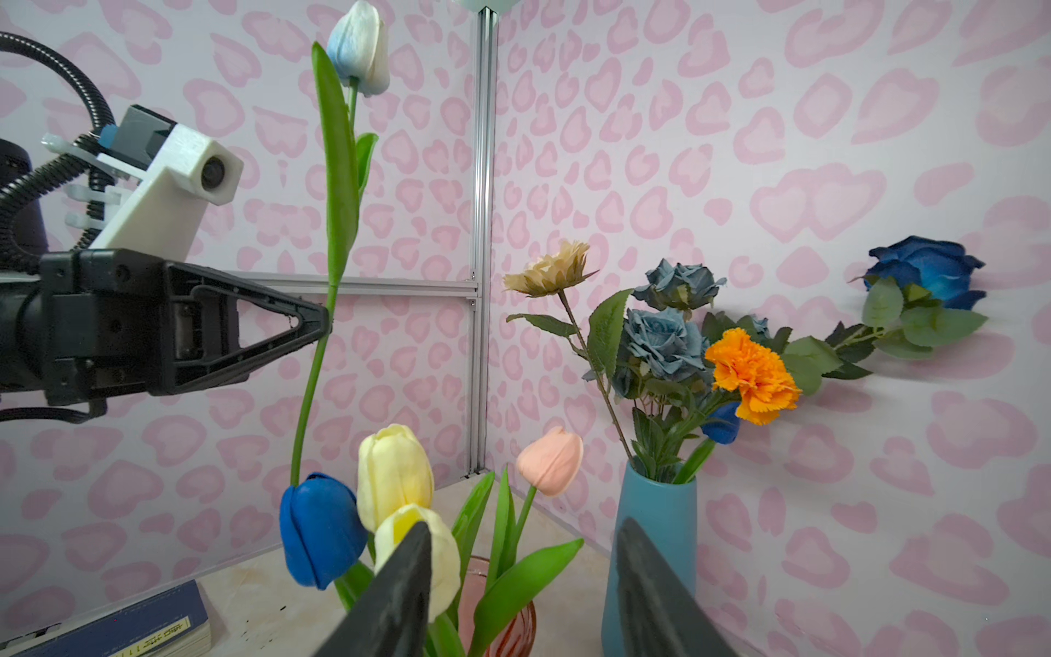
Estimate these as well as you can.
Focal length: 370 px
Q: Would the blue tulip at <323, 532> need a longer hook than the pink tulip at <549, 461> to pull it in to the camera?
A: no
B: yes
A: A: no
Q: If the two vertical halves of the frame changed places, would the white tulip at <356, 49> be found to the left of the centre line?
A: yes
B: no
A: B: no
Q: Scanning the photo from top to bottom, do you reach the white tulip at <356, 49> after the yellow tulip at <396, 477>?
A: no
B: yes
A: A: no
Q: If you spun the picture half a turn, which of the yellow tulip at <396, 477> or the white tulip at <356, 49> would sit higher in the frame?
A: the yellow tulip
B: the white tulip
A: A: the yellow tulip
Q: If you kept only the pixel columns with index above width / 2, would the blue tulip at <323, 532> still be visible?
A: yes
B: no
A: B: no
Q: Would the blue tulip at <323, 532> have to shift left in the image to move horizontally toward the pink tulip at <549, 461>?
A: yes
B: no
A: B: no
